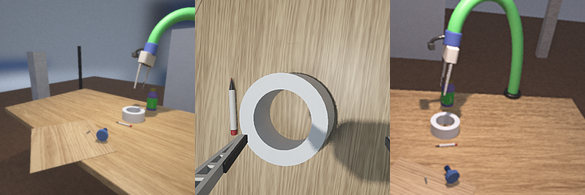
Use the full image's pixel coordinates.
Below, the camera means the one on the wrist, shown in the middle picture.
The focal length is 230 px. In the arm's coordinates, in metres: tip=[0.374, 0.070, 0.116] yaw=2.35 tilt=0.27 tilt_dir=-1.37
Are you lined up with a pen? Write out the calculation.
Pen: at (232, 109)
Where the gripper would land: (342, 110)
Error right in the image ≈ -0.161 m
Error up in the image ≈ -0.005 m
Image right, in the arm's axes = (cos(yaw), sin(yaw)) = (cos(2.35), sin(2.35)) = (-0.703, 0.711)
Image up, in the arm's axes = (-sin(yaw), cos(yaw)) = (-0.711, -0.703)
Move = error right * image right + error up * image up = -0.161 * (-0.703, 0.711) + (-0.005) * (-0.711, -0.703) = (0.117, -0.111) m
Goal = tip + move = (0.374, 0.070) + (0.117, -0.111) = (0.491, -0.041) m
Length of the move = sqrt(0.117^2 + (-0.111)^2) = 0.161 m
Lined up (within 0.02 m)? 0.161 >= 0.02, so no
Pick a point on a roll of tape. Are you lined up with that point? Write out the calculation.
Roll of tape: at (264, 126)
Where the gripper would land: (342, 110)
Error right in the image ≈ -0.102 m
Error up in the image ≈ -0.024 m
Image right, in the arm's axes = (cos(yaw), sin(yaw)) = (cos(2.35), sin(2.35)) = (-0.703, 0.711)
Image up, in the arm's axes = (-sin(yaw), cos(yaw)) = (-0.711, -0.703)
Move = error right * image right + error up * image up = -0.102 * (-0.703, 0.711) + (-0.024) * (-0.711, -0.703) = (0.089, -0.056) m
Goal = tip + move = (0.374, 0.070) + (0.089, -0.056) = (0.463, 0.014) m
Length of the move = sqrt(0.089^2 + (-0.056)^2) = 0.105 m
Lined up (within 0.02 m)? 0.105 >= 0.02, so no
